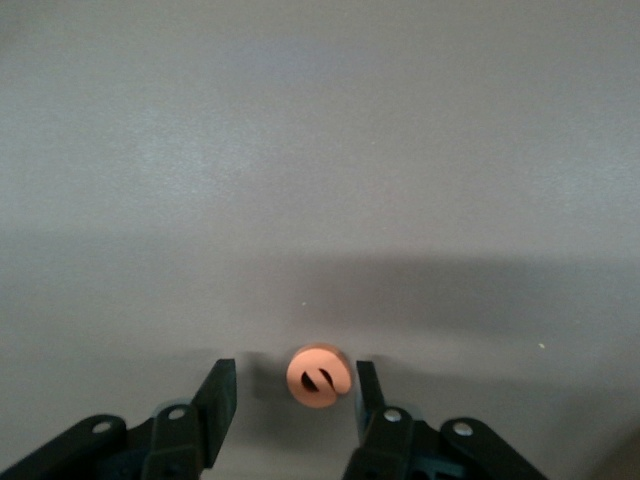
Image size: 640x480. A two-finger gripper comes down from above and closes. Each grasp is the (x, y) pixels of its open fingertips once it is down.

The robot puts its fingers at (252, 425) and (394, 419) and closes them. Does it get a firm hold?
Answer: No

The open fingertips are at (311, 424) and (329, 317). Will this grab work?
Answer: Yes

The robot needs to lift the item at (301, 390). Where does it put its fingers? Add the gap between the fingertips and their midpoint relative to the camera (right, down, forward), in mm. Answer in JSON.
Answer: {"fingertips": [[264, 359], [376, 382]], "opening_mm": 50, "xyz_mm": [-1, 56, 168]}

